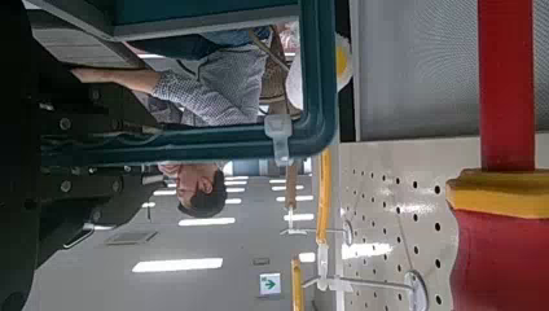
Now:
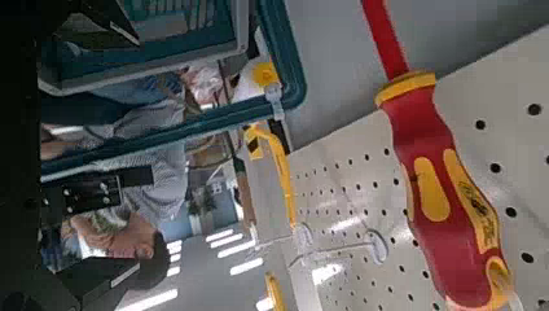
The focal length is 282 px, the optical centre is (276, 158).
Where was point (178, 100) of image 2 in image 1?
[262, 47]
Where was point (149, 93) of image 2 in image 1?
[235, 35]
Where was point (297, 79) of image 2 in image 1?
[323, 109]
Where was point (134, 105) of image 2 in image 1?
[220, 45]
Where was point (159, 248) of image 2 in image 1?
[219, 185]
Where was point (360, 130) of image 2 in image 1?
[439, 152]
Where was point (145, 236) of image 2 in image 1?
[207, 172]
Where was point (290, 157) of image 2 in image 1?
[351, 146]
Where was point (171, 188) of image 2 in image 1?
hidden
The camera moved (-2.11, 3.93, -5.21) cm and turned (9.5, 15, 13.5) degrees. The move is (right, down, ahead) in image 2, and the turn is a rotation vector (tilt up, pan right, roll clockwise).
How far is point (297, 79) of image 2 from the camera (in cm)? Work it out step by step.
Match in image 1: (323, 109)
Lens distortion: small
With the camera's turn undone = (323, 109) rotated by (-9.5, -15, -13.5) degrees = (242, 155)
Disparity in y = 155 − 79 = 76 px
Pixels from centre = 155 − 158 = -3 px
Depth = (focal length × move down − pixels from centre × move ahead) / disparity = (282 × 3.93 − (-3) × (-5.21)) / 76 = (1108.26 − 15.63) / 76 = 1092.63 / 76 = 14.4 cm
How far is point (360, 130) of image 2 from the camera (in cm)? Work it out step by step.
Match in image 1: (439, 152)
Lens distortion: small
With the camera's turn undone = (439, 152) rotated by (-9.5, -15, -13.5) degrees = (352, 171)
Disparity in y = 171 − 130 = 41 px
Pixels from centre = 171 − 158 = 13 px
Depth = (focal length × move down − pixels from centre × move ahead) / disparity = (282 × 3.93 − 13 × (-5.21)) / 41 = (1108.26 − (-67.73)) / 41 = 1175.99 / 41 = 28.7 cm
